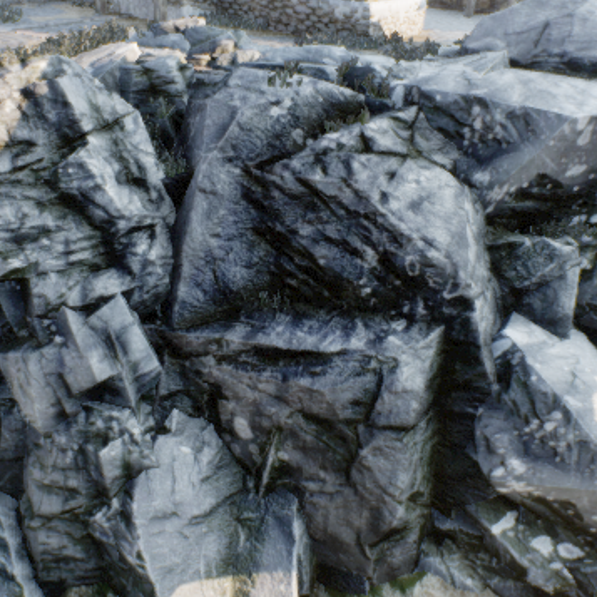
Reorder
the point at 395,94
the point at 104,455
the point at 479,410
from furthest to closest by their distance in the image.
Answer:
the point at 479,410, the point at 395,94, the point at 104,455

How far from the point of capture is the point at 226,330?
8738 mm

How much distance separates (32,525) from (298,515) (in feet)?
13.9

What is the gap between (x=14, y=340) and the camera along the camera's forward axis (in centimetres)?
805

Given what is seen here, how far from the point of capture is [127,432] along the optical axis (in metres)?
8.56

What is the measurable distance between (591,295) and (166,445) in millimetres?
8352

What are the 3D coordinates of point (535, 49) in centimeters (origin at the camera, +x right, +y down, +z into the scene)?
(484, -513, 1064)

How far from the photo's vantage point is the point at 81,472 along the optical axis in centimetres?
850

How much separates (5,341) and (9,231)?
5.88 ft

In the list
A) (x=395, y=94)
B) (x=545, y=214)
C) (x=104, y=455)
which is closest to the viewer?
(x=104, y=455)

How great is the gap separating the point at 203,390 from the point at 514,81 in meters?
7.64

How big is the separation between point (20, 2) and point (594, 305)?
1758cm

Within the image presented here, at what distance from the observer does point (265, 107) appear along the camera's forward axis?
8429 millimetres

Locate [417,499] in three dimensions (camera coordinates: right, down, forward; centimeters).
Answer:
(200, 337, 993)

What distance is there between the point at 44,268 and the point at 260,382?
12.2 feet

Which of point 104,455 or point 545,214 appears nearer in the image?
point 104,455

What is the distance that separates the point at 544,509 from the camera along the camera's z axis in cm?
1030

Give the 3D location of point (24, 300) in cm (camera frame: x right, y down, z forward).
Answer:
(-409, 0, 780)

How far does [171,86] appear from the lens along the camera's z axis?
9064 mm

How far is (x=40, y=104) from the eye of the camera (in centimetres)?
766

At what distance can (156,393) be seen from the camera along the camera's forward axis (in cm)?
901

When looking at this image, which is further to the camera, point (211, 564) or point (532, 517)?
point (532, 517)
